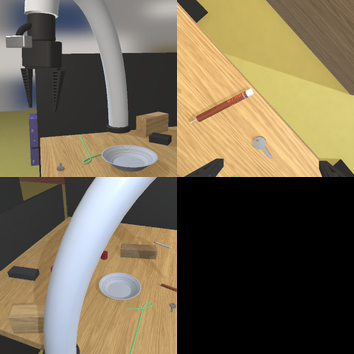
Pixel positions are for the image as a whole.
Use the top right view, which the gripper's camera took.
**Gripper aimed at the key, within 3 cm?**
No

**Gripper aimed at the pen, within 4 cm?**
No

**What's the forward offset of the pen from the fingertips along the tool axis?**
14.0 cm

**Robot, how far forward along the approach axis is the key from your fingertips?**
14.9 cm

